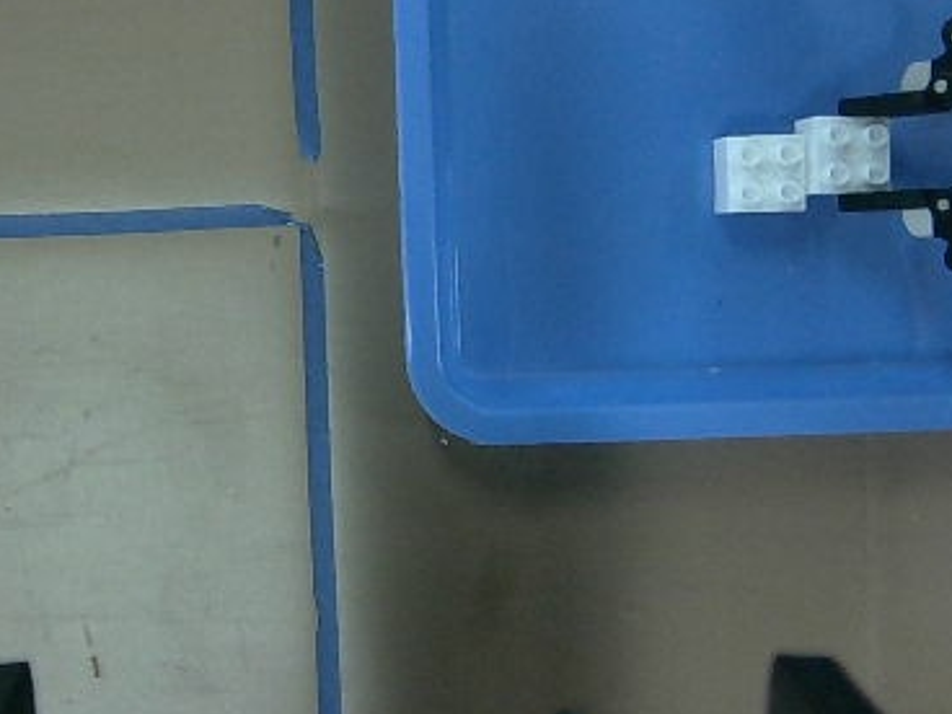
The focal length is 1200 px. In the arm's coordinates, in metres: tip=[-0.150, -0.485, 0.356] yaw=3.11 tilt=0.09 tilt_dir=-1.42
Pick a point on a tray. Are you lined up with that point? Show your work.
Tray: at (417, 135)
Where the gripper would land: (358, 362)
Offset right in the picture ~ 0.025 m
Offset up in the picture ~ 0.097 m
Picture right, in the arm's axes = (cos(yaw), sin(yaw)) = (cos(3.11), sin(3.11)) = (-1.000, 0.032)
Picture up, in the arm's axes = (-sin(yaw), cos(yaw)) = (-0.032, -1.000)
Move = offset right * picture right + offset up * picture up = 0.025 * (-1.000, 0.032) + 0.097 * (-0.032, -1.000) = (-0.028, -0.096) m
Target = tip + move = (-0.150, -0.485) + (-0.028, -0.096) = (-0.178, -0.581) m
Distance to move = sqrt((-0.028)**2 + (-0.096)**2) = 0.100 m
Lined up (within 0.02 m)? 0.100 >= 0.02, so no
